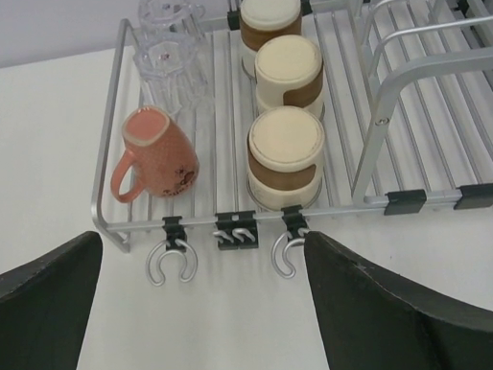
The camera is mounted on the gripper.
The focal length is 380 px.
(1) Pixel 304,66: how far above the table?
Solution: Relative to the table, the height of pixel 304,66 is 12.6cm.
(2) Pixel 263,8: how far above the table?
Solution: Measured up from the table, pixel 263,8 is at 12.7cm.
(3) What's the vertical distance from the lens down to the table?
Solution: The lens's height over the table is 39.5cm.
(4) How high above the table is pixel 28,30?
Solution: Measured up from the table, pixel 28,30 is at 5.7cm.
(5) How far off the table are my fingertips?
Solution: To bring its tips level with the table, the hand must descend 25.8cm.
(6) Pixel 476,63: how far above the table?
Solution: Measured up from the table, pixel 476,63 is at 23.5cm.
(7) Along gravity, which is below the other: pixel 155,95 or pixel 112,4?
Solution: Of pixel 155,95 and pixel 112,4, pixel 112,4 is lower.
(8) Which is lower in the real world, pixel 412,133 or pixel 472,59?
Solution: The one that's lower is pixel 412,133.
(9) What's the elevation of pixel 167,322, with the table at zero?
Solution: Relative to the table, the height of pixel 167,322 is 0.0cm.
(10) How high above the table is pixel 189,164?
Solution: Relative to the table, the height of pixel 189,164 is 7.5cm.
